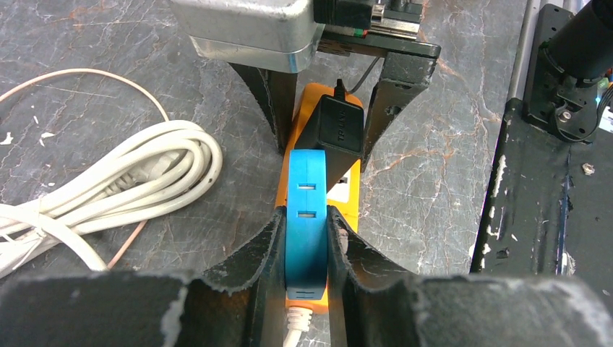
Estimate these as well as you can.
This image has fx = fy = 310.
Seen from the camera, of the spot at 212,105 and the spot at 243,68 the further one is the spot at 212,105.
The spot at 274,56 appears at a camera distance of 9 centimetres.
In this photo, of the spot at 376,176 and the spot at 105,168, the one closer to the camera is the spot at 105,168.
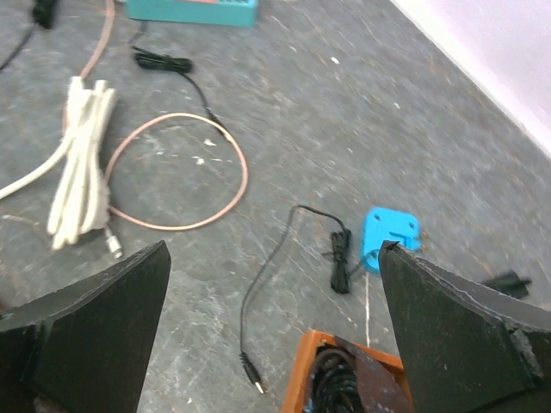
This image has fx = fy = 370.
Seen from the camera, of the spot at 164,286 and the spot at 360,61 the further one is the spot at 360,61.
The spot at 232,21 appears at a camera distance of 47 centimetres.
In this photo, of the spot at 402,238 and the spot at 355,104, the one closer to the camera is the spot at 402,238.
